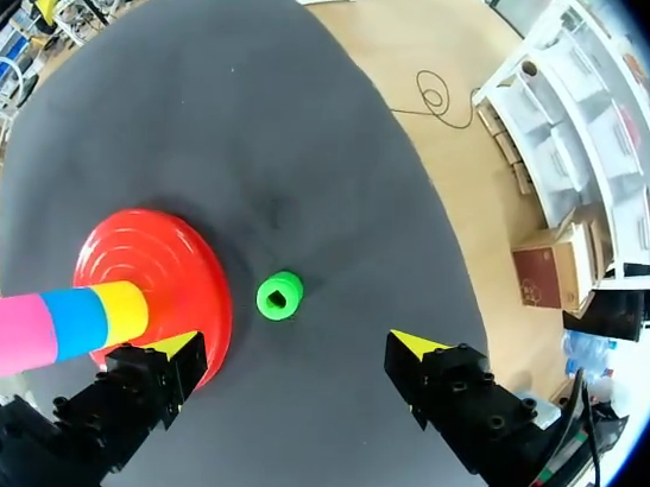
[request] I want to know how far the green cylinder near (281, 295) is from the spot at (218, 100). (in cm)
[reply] 19.1 centimetres
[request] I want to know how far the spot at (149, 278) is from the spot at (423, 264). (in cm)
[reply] 21.7 centimetres
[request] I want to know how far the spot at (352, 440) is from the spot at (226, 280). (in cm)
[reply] 18.2 centimetres
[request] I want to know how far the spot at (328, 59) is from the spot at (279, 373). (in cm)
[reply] 29.3 centimetres
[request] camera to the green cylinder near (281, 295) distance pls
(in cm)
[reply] 14.1 centimetres
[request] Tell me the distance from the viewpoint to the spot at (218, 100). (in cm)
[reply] 19.5 centimetres
